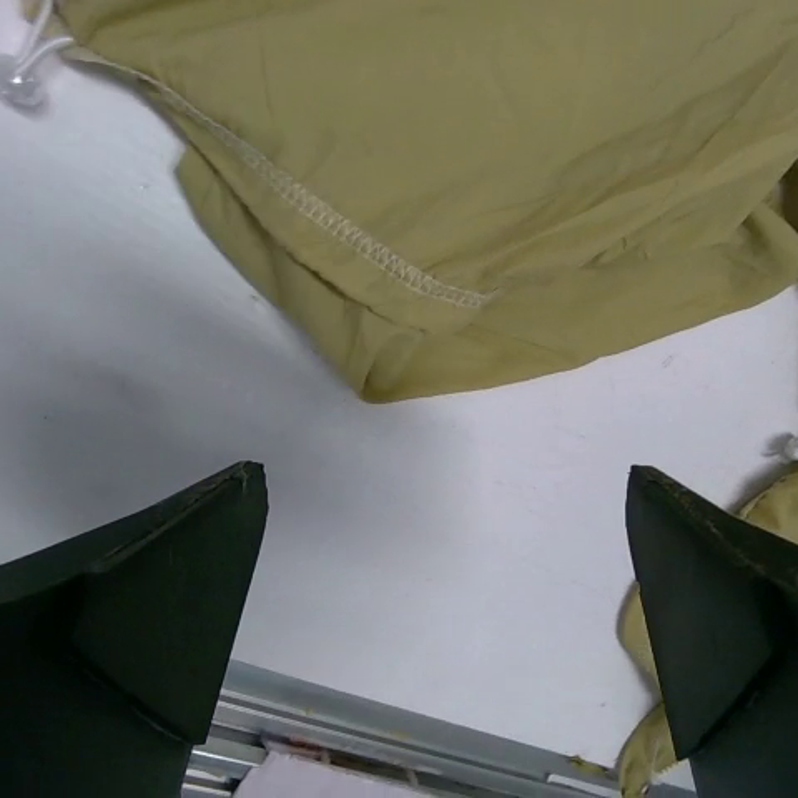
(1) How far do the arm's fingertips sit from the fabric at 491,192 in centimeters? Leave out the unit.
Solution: 10.5
